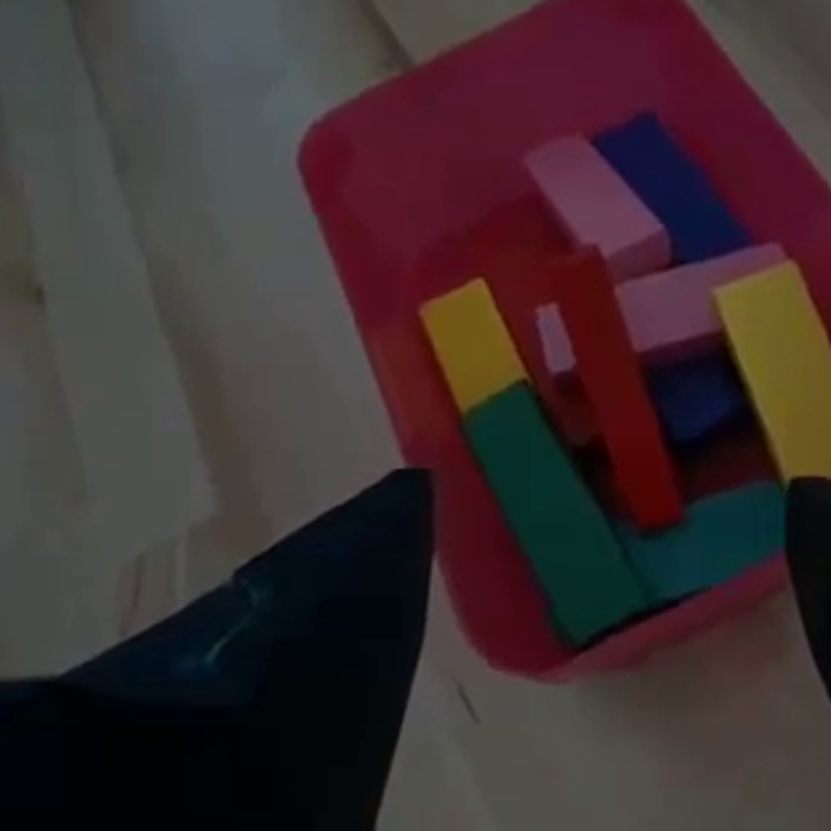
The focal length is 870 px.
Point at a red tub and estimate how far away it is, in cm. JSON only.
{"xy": [427, 206], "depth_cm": 30.6}
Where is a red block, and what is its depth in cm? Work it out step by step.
Pixel: (579, 275)
Edges: (572, 256), (662, 527)
Size in pixels = √((662 − 572)² + (527 − 256)²) = 286 px
True size ≈ 7.7 cm
Distance = focal length × true size ÷ size in pixels = 870 × 7.7 ÷ 286 = 23.4 cm
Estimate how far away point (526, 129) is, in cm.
29.9
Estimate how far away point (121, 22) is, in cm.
43.7
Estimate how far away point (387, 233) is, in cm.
30.1
